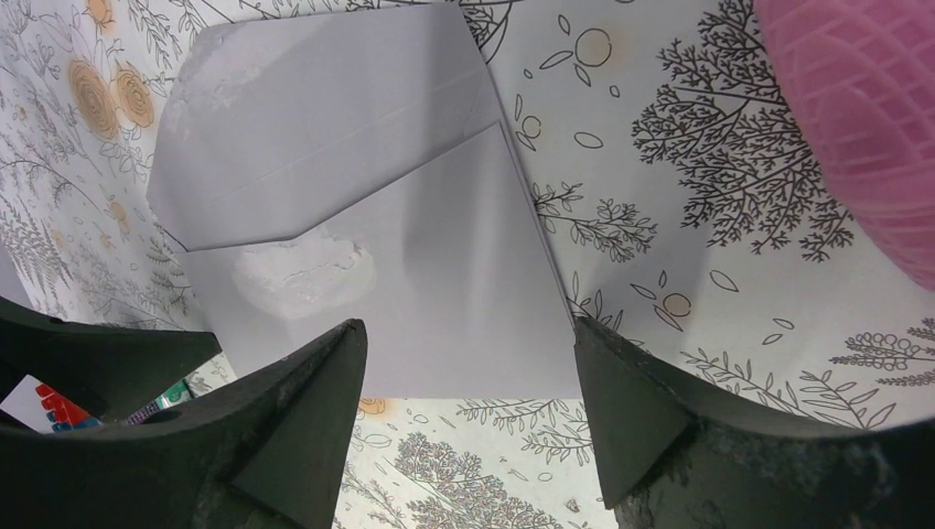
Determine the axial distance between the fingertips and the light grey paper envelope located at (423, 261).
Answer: 0.032 m
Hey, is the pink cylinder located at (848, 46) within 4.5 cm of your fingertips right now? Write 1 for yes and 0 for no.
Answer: 0
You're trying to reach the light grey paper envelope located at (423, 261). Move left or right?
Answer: left
